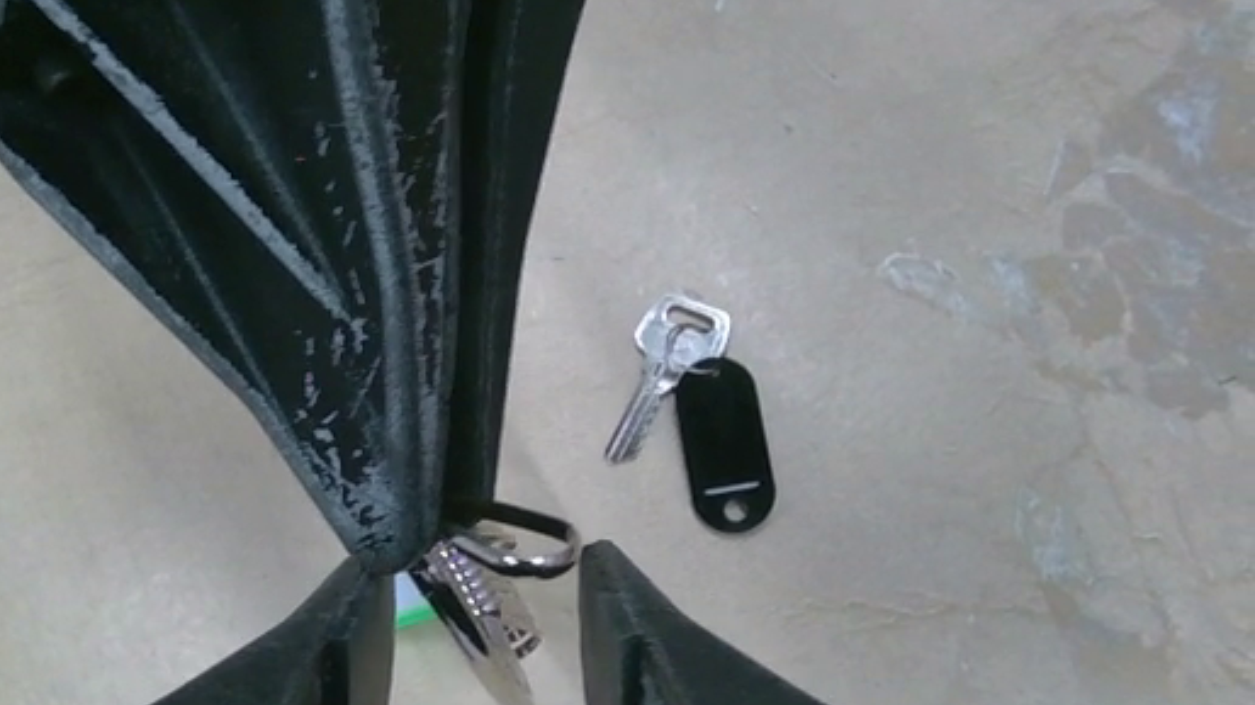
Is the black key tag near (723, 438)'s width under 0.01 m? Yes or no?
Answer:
No
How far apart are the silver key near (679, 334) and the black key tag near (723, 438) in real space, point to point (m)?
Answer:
0.034 m
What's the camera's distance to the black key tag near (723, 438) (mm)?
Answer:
259 mm
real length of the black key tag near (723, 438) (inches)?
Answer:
1.9 in
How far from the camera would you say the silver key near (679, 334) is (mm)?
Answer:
273 mm
